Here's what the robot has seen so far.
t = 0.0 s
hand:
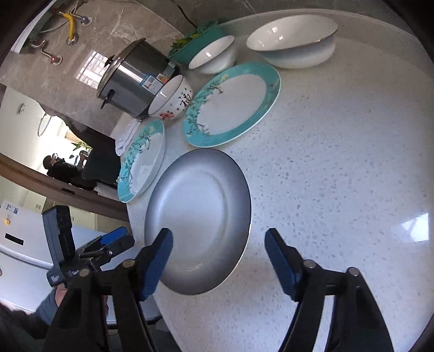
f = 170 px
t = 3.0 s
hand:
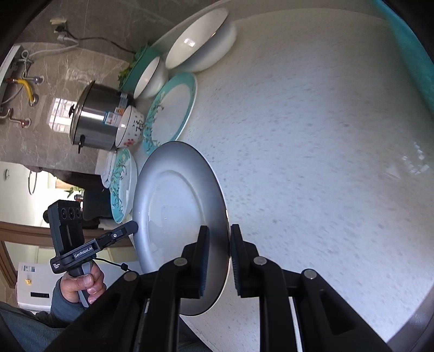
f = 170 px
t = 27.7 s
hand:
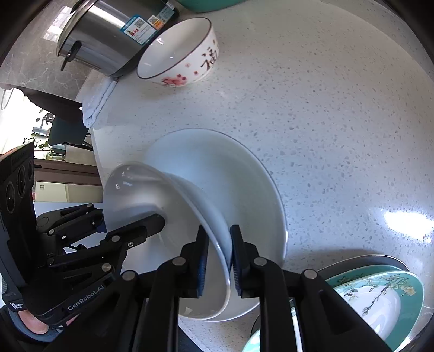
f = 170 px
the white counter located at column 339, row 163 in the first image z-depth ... 12.7 cm
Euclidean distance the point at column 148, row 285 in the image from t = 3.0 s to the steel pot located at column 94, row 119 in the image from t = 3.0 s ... 52.8 cm
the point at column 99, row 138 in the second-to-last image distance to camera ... 42.7 cm
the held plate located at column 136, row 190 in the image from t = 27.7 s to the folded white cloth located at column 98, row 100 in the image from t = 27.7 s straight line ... 35.2 cm
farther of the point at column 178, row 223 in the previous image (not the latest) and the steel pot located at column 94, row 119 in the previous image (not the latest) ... the steel pot located at column 94, row 119 in the previous image (not the latest)
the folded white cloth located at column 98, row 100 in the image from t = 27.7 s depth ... 30.4 cm
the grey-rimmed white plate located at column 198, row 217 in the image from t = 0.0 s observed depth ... 21.2 cm
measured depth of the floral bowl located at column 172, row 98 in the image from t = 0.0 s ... 26.7 cm
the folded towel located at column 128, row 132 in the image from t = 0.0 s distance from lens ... 51.1 cm
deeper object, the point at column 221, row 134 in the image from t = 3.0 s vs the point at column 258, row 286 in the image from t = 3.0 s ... the point at column 221, row 134 in the image from t = 3.0 s
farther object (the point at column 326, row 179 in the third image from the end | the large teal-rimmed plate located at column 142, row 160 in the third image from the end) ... the large teal-rimmed plate located at column 142, row 160 in the third image from the end
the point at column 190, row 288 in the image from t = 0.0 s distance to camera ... 17.1 cm
